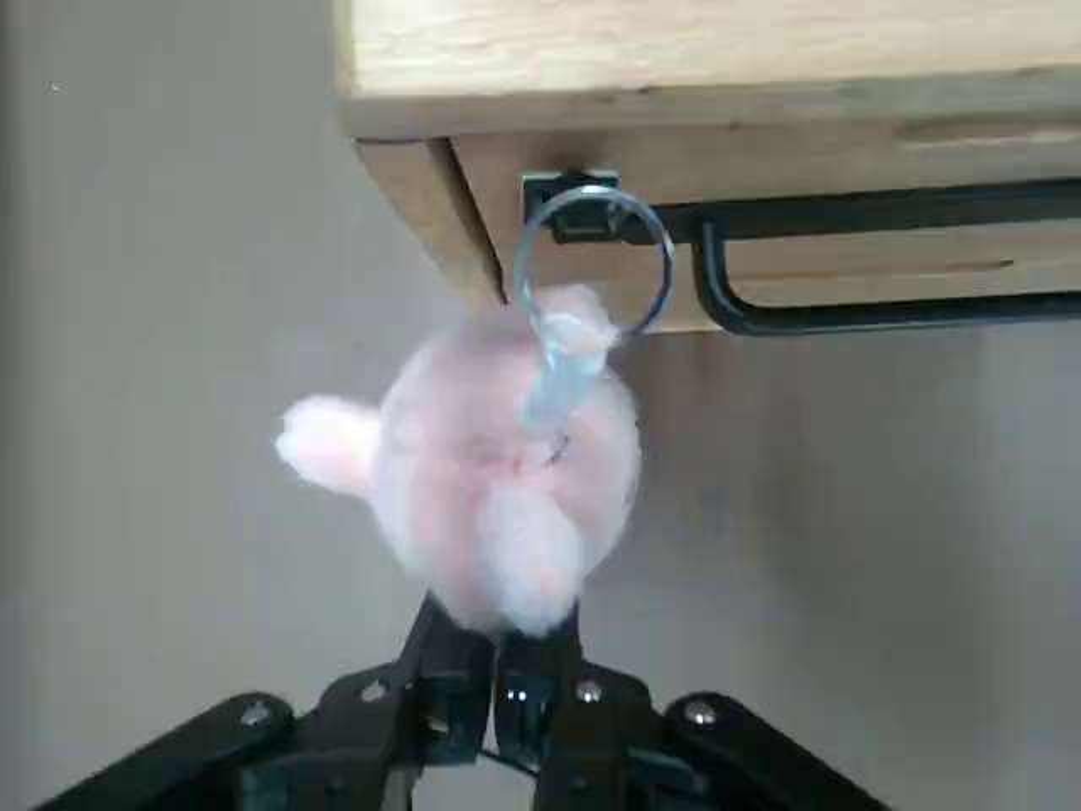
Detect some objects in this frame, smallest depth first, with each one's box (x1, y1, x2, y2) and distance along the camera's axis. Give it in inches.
wooden drawer cabinet: [340, 0, 1081, 321], 4.1 in
black metal handle: [524, 172, 1081, 336], 6.9 in

